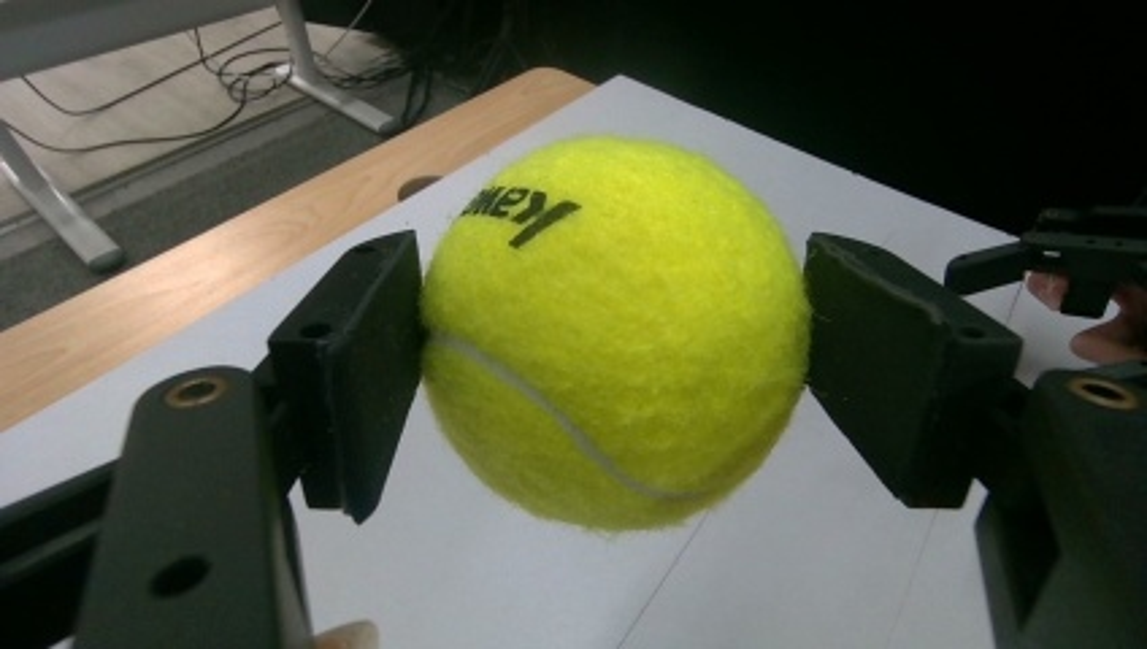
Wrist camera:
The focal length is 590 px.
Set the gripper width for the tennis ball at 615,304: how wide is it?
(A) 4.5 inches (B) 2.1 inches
(B) 2.1 inches
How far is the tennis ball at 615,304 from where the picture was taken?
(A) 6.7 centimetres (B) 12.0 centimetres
(A) 6.7 centimetres
